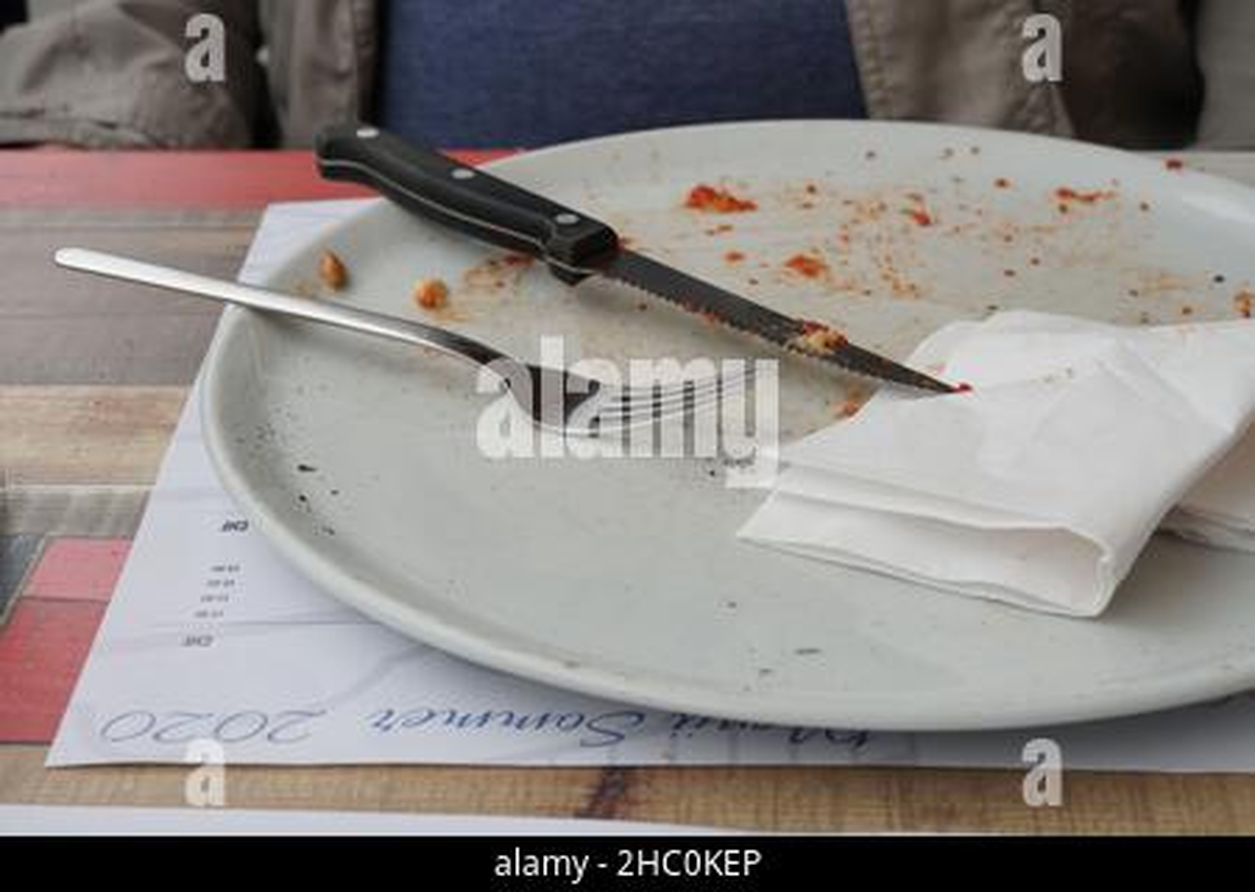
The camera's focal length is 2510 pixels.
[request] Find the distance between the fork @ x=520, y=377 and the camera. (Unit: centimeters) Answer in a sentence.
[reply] Relative to the camera, the fork @ x=520, y=377 sits at a depth of 64.0 cm.
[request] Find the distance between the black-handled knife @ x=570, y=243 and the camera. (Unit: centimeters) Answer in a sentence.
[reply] Relative to the camera, the black-handled knife @ x=570, y=243 sits at a depth of 68.7 cm.
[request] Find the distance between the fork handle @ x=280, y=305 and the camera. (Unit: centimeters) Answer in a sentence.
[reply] Relative to the camera, the fork handle @ x=280, y=305 sits at a depth of 65.5 cm.
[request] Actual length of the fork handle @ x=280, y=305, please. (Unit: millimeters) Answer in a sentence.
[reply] In real life, the fork handle @ x=280, y=305 is about 120 mm long.
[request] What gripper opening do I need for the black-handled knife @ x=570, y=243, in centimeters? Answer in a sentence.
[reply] The physical width of the black-handled knife @ x=570, y=243 comes out to 1.8 cm.
